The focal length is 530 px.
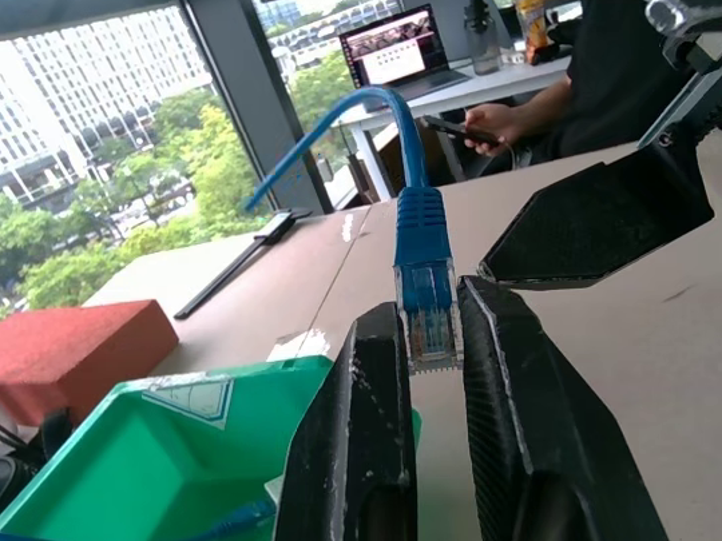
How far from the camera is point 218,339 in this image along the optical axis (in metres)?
0.514

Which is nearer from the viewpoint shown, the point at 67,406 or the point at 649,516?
the point at 649,516

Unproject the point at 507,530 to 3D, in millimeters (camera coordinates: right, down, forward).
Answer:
(18, 31, 62)

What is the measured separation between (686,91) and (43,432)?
1.508 ft

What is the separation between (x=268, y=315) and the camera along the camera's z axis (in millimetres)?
522

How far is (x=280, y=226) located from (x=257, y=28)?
1.193 feet

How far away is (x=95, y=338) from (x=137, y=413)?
0.185 m

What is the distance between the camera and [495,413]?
6.6 centimetres

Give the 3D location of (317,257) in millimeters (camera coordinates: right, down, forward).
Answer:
(-49, -15, 606)

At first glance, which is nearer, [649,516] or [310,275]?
[649,516]

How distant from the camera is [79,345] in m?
0.474

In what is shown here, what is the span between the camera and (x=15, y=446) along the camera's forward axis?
0.409 metres

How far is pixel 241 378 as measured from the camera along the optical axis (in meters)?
0.290

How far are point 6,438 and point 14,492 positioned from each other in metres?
0.063

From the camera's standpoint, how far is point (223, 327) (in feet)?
1.747

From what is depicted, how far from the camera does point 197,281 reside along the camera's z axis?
2.127ft

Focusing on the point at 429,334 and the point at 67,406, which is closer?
the point at 429,334
